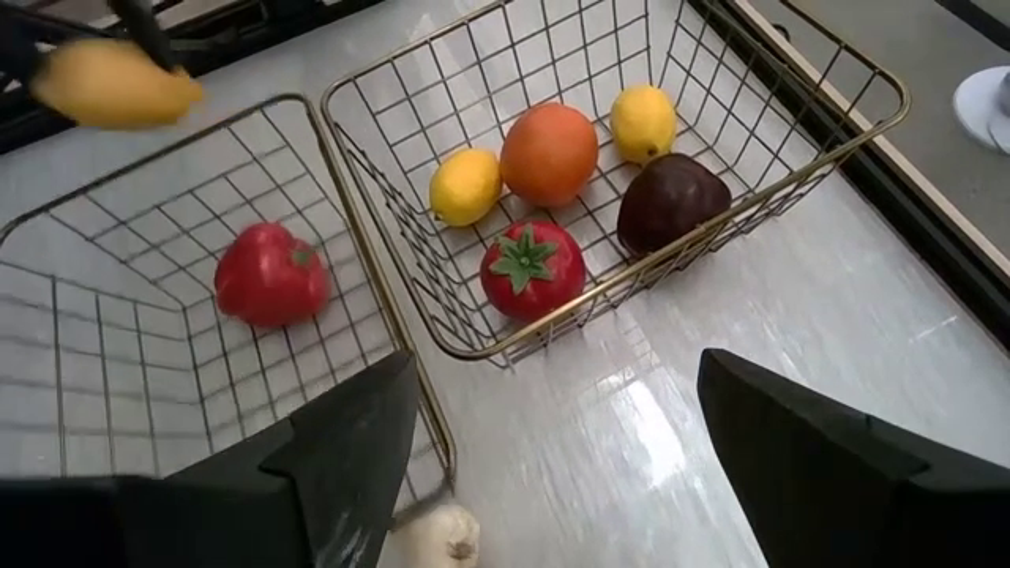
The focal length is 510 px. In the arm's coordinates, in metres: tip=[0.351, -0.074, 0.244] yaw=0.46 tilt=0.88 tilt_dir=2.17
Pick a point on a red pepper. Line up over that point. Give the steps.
Red pepper: at (272, 283)
Going straight down, the gripper lands at: (592, 505)
Error right in the image ≈ -0.208 m
Error up in the image ≈ 0.137 m
Image right, in the arm's axes = (cos(yaw), sin(yaw)) = (cos(0.46), sin(0.46)) = (0.896, 0.444)
Image up, in the arm's axes = (-sin(yaw), cos(yaw)) = (-0.444, 0.896)
Move = error right × image right + error up × image up = -0.208 × (0.896, 0.444) + 0.137 × (-0.444, 0.896) = (-0.247, 0.030) m
Goal = tip + move = (0.351, -0.074) + (-0.247, 0.030) = (0.104, -0.044) m
Length of the move = √((-0.247)² + 0.030²) = 0.249 m
Already lined up (within 0.02 m)? 0.249 ≥ 0.02, so no
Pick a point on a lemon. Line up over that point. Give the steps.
Lemon: at (643, 112)
Going straight down, the gripper lands at: (592, 505)
Error right in the image ≈ 0.059 m
Error up in the image ≈ 0.272 m
Image right, in the arm's axes = (cos(yaw), sin(yaw)) = (cos(0.46), sin(0.46)) = (0.896, 0.444)
Image up, in the arm's axes = (-sin(yaw), cos(yaw)) = (-0.444, 0.896)
Move = error right × image right + error up × image up = 0.059 × (0.896, 0.444) + 0.272 × (-0.444, 0.896) = (-0.068, 0.270) m
Goal = tip + move = (0.351, -0.074) + (-0.068, 0.270) = (0.283, 0.196) m
Length of the move = √((-0.068)² + 0.270²) = 0.278 m
Already lined up (within 0.02 m)? 0.278 ≥ 0.02, so no
